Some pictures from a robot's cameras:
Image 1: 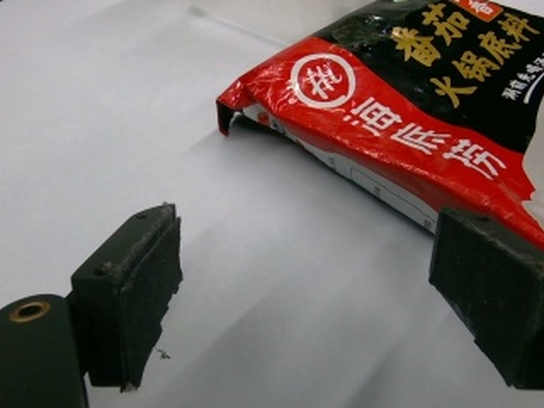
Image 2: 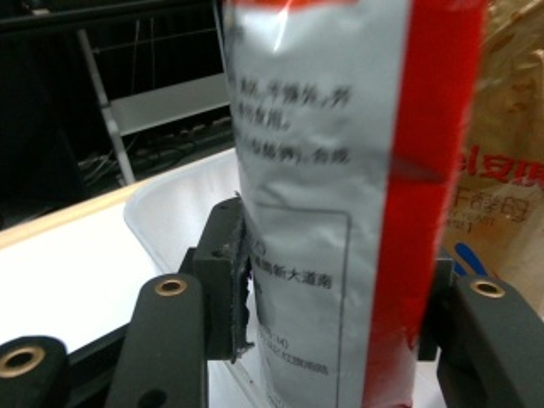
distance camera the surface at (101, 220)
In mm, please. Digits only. 303
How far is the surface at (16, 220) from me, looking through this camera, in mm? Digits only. 1462
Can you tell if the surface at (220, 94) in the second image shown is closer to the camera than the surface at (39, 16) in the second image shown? No.
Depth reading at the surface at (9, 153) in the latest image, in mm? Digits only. 1267
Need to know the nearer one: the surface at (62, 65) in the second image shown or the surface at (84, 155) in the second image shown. surface at (62, 65) in the second image shown
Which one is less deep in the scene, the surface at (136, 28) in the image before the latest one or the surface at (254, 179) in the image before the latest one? surface at (254, 179) in the image before the latest one
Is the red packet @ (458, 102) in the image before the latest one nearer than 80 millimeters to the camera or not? No.
